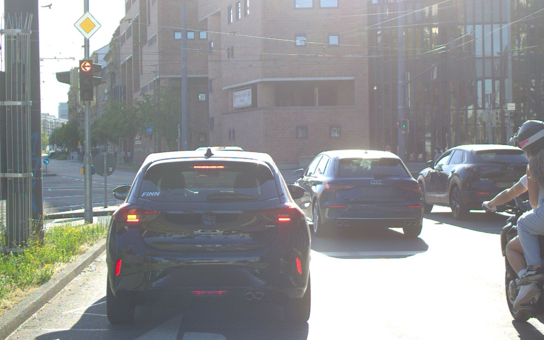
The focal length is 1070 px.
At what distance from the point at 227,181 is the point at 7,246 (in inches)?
228

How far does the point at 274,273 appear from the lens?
8.45m

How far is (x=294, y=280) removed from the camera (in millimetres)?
8587

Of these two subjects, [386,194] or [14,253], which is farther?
[386,194]

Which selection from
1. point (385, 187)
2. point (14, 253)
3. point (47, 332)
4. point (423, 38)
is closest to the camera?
point (47, 332)

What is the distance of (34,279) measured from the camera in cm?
1100

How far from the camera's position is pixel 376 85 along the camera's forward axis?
77723 mm

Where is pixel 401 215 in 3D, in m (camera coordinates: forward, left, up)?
(16.63, -2.01, -0.71)

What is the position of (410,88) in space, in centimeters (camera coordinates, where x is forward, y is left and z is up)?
(6980, -902, 525)

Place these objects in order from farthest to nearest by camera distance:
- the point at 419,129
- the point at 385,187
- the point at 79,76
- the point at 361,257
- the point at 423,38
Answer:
the point at 423,38, the point at 419,129, the point at 79,76, the point at 385,187, the point at 361,257

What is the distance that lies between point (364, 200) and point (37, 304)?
8.12 m

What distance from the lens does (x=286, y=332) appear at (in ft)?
28.9

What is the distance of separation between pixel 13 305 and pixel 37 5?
5566 millimetres

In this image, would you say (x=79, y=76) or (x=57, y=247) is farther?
(x=79, y=76)

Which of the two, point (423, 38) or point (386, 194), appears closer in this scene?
point (386, 194)

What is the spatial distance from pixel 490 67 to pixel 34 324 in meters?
68.7

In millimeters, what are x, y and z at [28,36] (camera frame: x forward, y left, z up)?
(13636, 3098, 1690)

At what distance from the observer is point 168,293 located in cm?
840

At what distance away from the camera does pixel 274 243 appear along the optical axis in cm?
852

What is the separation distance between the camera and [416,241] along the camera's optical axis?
17.2 m

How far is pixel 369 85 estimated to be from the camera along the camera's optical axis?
7772 cm

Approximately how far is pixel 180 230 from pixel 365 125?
6989 centimetres

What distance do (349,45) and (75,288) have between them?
67.6m
